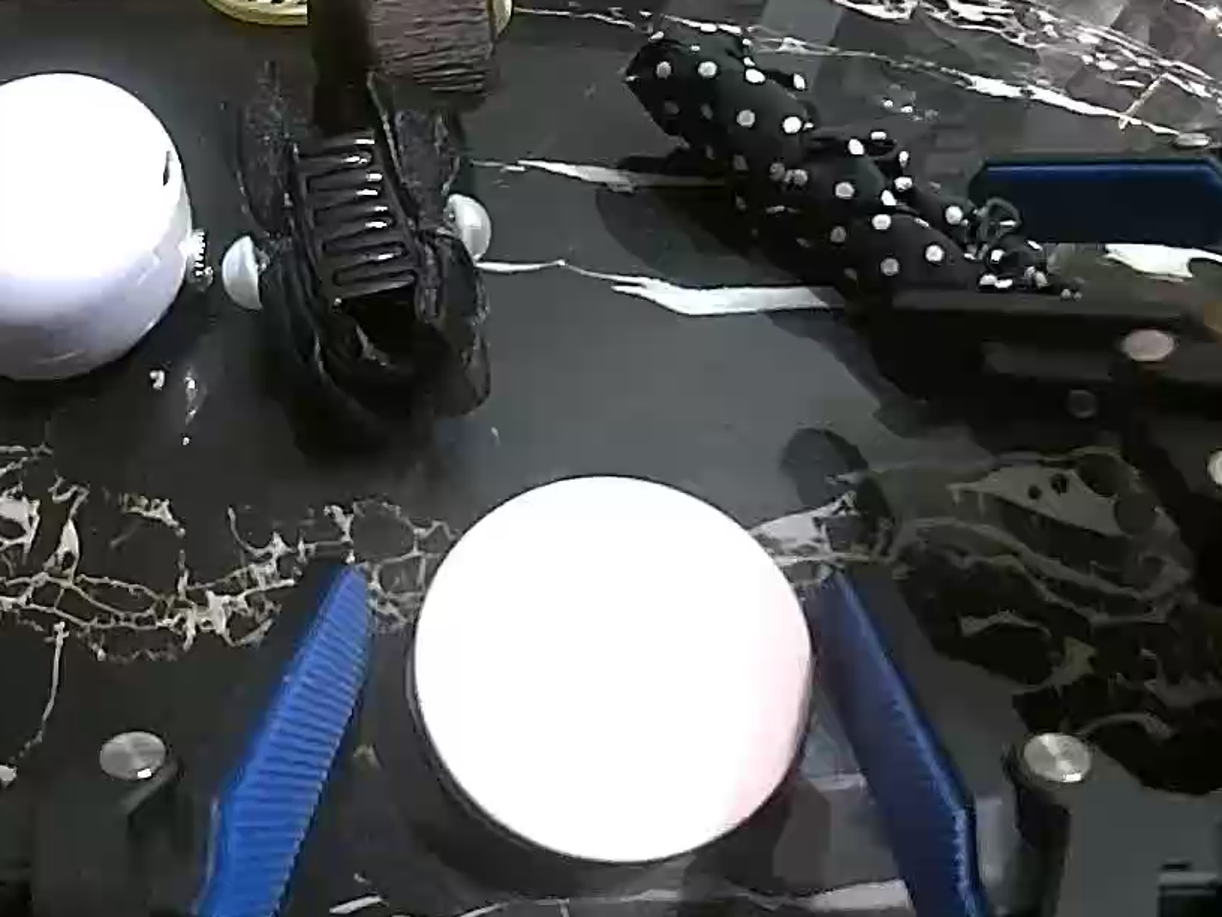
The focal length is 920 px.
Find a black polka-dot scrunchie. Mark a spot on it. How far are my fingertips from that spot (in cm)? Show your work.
Where the fingertips would meet: at (599, 567), depth ≈ 13.1 cm
Black polka-dot scrunchie: at (840, 207), depth ≈ 16.2 cm
Forward = object depth − fingertip depth = 16.2 − 13.1 = 3.1 cm
Right of the fingertips ≈ 4.4 cm
Down from the fingertips ≈ -5.7 cm
Straight-line distance = √(forward² + right² + down²) = √(3.1² + 4.4² + (-5.7)²) = 7.8 cm
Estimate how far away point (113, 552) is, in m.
0.122
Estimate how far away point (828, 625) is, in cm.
11.4
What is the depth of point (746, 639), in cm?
10.9
